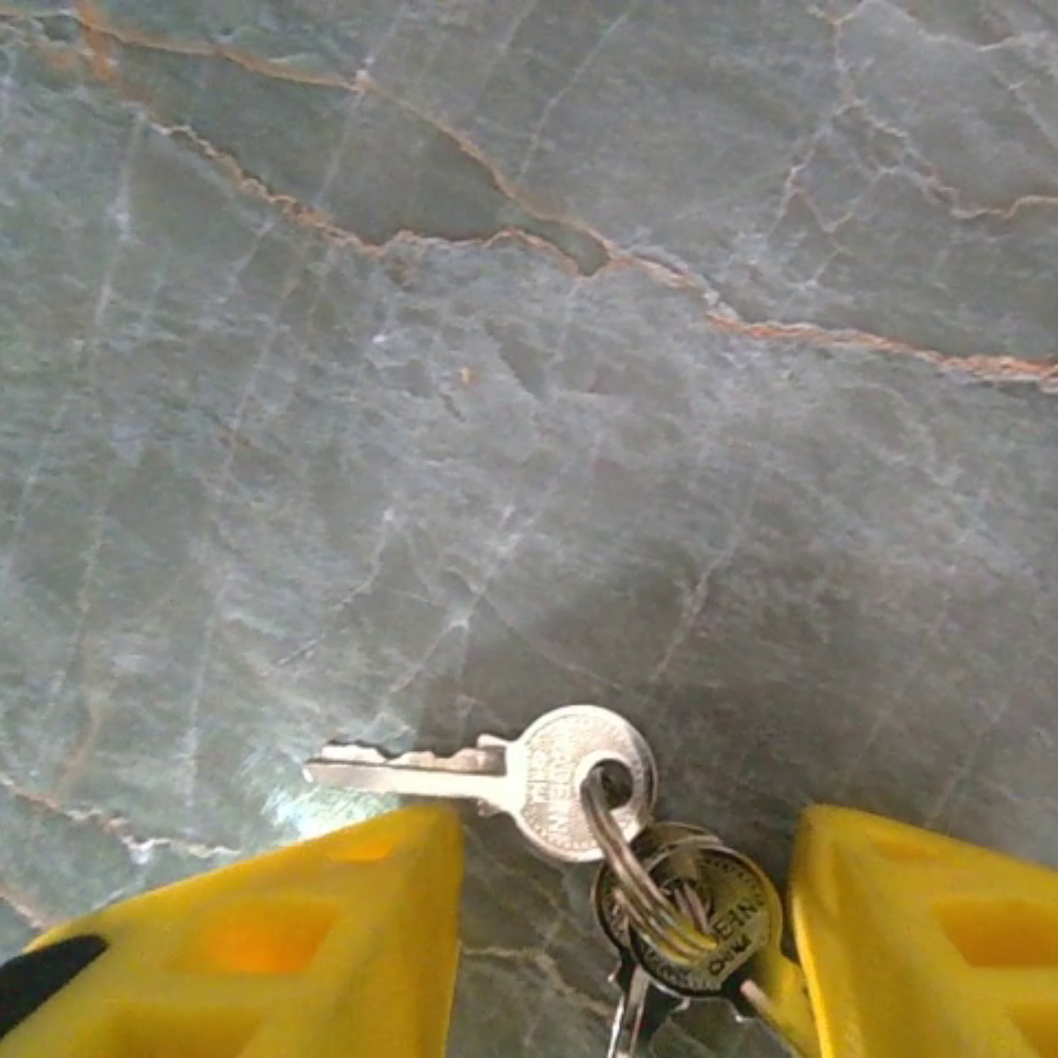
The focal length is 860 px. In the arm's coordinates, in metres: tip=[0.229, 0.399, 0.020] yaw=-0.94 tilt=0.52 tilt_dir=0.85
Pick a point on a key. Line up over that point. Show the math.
Key: pixel (530, 776)
Where the gripper would land: (633, 845)
Offset right in the picture ≈ -0.012 m
Offset up in the picture ≈ 0.007 m
Picture right, in the arm's axes = (cos(yaw), sin(yaw)) = (cos(-0.94), sin(-0.94)) = (0.590, -0.808)
Picture up, in the arm's axes = (-sin(yaw), cos(yaw)) = (0.808, 0.590)
Move = offset right * picture right + offset up * picture up = -0.012 * (0.590, -0.808) + 0.007 * (0.808, 0.590) = (-0.001, 0.014) m
New position = tip + move = (0.229, 0.399) + (-0.001, 0.014) = (0.228, 0.413) m
Distance to move = sqrt((-0.001)^2 + 0.014^2) = 0.014 m
Lined up to begin with (within 0.02 m)? 0.014 < 0.02, so yes
